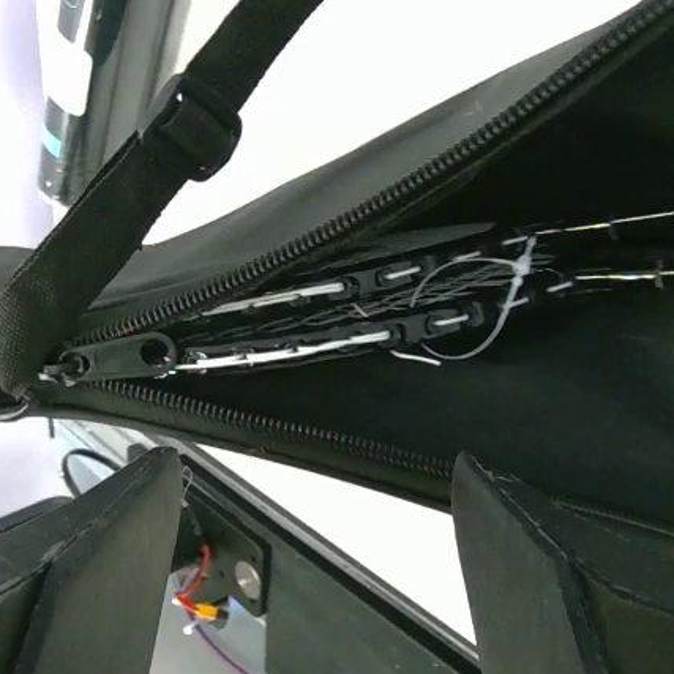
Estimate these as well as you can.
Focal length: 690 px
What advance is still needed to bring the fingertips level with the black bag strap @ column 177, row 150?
Close to 3.9 cm.
